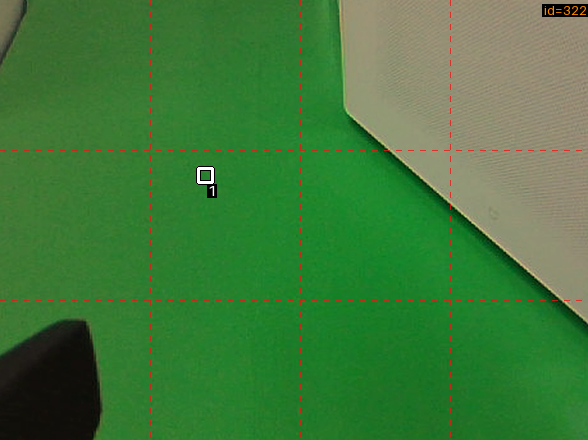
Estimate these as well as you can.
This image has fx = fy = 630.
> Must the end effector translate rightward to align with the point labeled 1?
No.
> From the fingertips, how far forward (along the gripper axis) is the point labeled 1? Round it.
40 centimeters.
